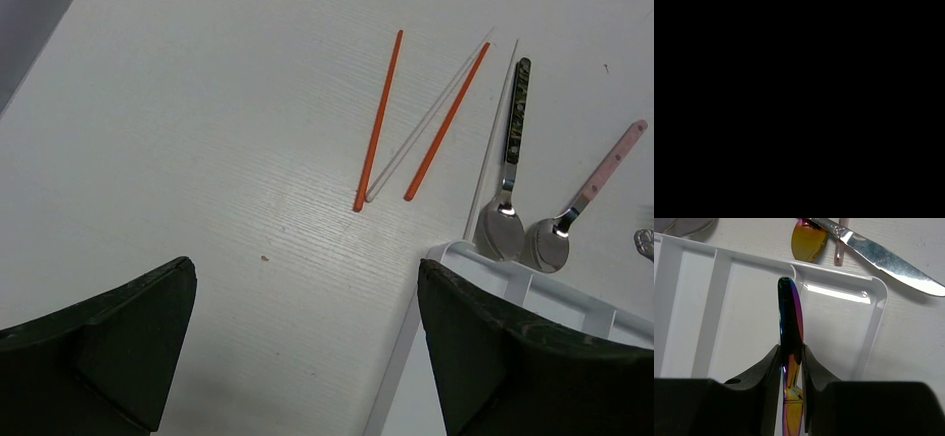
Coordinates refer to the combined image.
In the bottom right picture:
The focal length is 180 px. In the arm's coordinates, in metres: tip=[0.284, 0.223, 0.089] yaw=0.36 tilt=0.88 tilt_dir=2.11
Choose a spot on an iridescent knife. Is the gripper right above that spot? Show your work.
Iridescent knife: at (789, 309)
Going straight down, the gripper lands at: (791, 349)
Gap right in the image: about 0.004 m
Gap up in the image: about 0.031 m
Image right, in the arm's axes = (cos(yaw), sin(yaw)) = (cos(0.36), sin(0.36)) = (0.936, 0.352)
Image up, in the arm's axes = (-sin(yaw), cos(yaw)) = (-0.352, 0.936)
Move = gap right * image right + gap up * image up = 0.004 * (0.936, 0.352) + 0.031 * (-0.352, 0.936) = (-0.007, 0.030) m
New position = tip + move = (0.284, 0.223) + (-0.007, 0.030) = (0.277, 0.253) m
Length of the move = sqrt((-0.007)^2 + 0.030^2) = 0.031 m
Lined up (within 0.02 m)? 0.031 >= 0.02, so no
